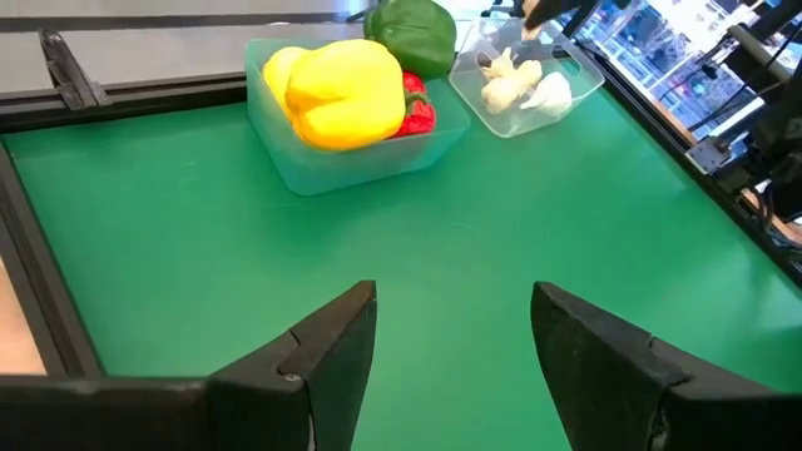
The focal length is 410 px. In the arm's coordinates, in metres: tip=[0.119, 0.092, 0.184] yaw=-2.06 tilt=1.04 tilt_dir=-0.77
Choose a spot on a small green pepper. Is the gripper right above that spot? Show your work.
Small green pepper: at (410, 25)
Going straight down, the gripper lands at: (288, 427)
Error right in the image ≈ 0.029 m
Error up in the image ≈ 0.307 m
Image right, in the arm's axes = (cos(yaw), sin(yaw)) = (cos(-2.06), sin(-2.06)) = (-0.470, -0.883)
Image up, in the arm's axes = (-sin(yaw), cos(yaw)) = (0.883, -0.470)
Move = error right × image right + error up × image up = 0.029 × (-0.470, -0.883) + 0.307 × (0.883, -0.470) = (0.257, -0.170) m
Goal = tip + move = (0.119, 0.092) + (0.257, -0.170) = (0.376, -0.078) m
Distance to move = √(0.257² + (-0.170)²) = 0.308 m
Lined up (within 0.02 m)? 0.308 ≥ 0.02, so no
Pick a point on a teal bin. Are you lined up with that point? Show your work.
Teal bin: at (318, 171)
Going straight down, the gripper lands at: (288, 427)
Error right in the image ≈ -0.015 m (measured in the arm's xy plane; from this camera angle, the point appears right of the landing spot)
Error up in the image ≈ 0.180 m
Image right, in the arm's axes = (cos(yaw), sin(yaw)) = (cos(-2.06), sin(-2.06)) = (-0.470, -0.883)
Image up, in the arm's axes = (-sin(yaw), cos(yaw)) = (0.883, -0.470)
Move = error right × image right + error up × image up = -0.015 × (-0.470, -0.883) + 0.180 × (0.883, -0.470) = (0.166, -0.071) m
Goal = tip + move = (0.119, 0.092) + (0.166, -0.071) = (0.285, 0.021) m
Distance to move = √(0.166² + (-0.071)²) = 0.181 m
Lined up (within 0.02 m)? 0.181 ≥ 0.02, so no
